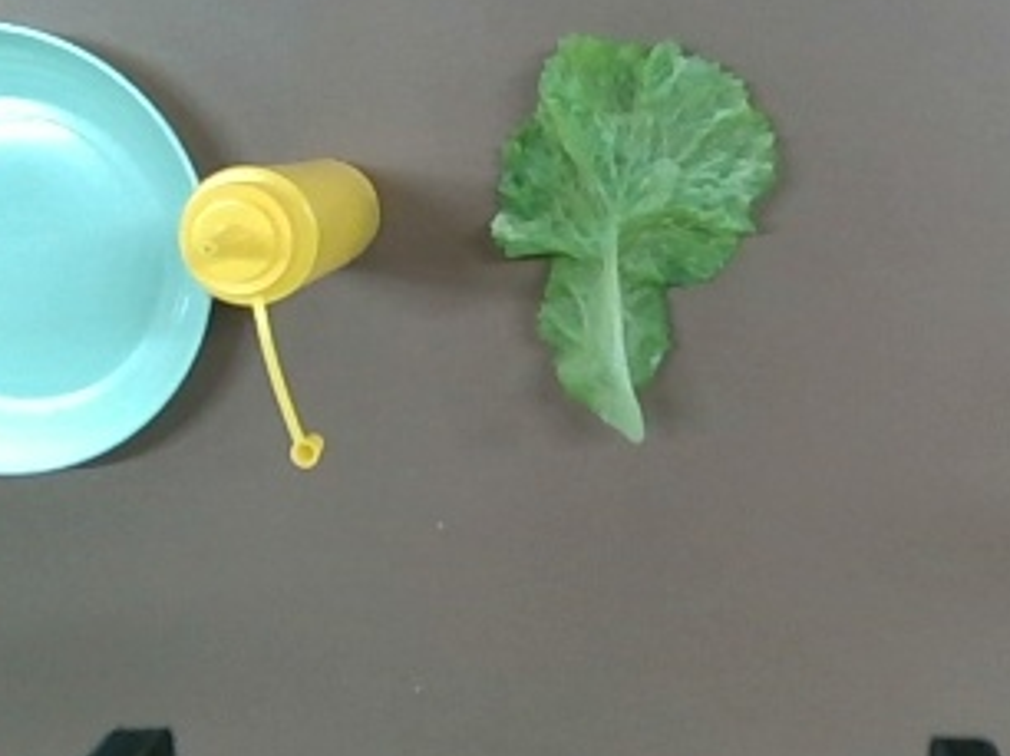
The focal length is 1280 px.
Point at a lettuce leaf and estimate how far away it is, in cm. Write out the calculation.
Position in the image: (632, 206)
Endpoints: (545, 342), (697, 56)
Span in the image = sqrt((697 - 545)^2 + (342 - 56)^2) = 324 px
Actual span ≈ 14.2 cm
Depth = focal length * actual span / span in the image = 1280 * 14.2 / 324 = 56.1 cm
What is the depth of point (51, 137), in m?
0.564
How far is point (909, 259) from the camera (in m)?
0.578
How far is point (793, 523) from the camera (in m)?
0.597
